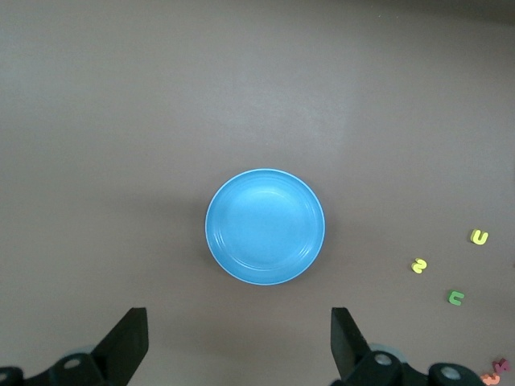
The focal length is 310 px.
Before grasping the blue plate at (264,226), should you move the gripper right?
Yes.
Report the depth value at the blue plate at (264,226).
536 mm.
